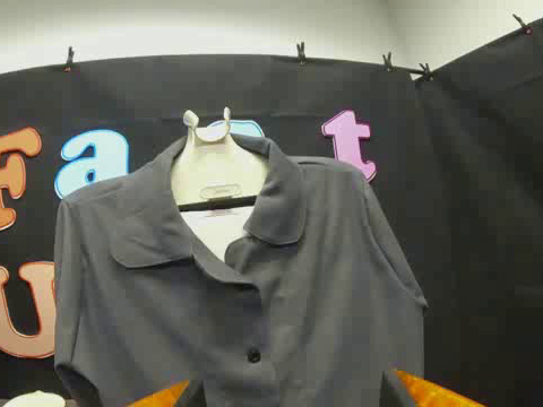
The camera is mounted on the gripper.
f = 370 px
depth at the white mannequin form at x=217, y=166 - 47.2 centimeters
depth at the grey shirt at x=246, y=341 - 38.3 centimeters
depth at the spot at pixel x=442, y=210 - 129.0 centimeters
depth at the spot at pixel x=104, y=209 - 41.6 centimeters
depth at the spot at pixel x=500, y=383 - 98.9 centimeters
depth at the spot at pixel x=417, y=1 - 167.1 centimeters
